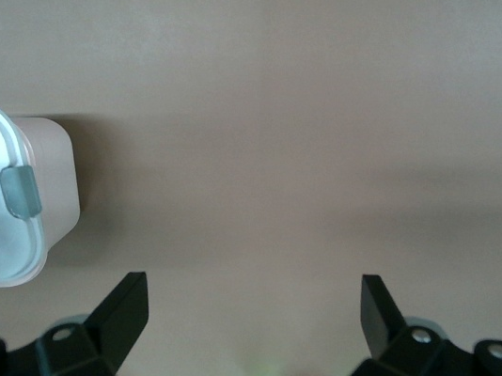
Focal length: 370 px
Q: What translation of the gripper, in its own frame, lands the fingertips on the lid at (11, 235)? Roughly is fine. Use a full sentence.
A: The fingertips will meet the lid at (11, 235) after a gripper-frame move of 32 centimeters to the left, 7 centimeters down and 27 centimeters forward.
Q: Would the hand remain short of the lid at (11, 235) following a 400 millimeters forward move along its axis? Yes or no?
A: No.
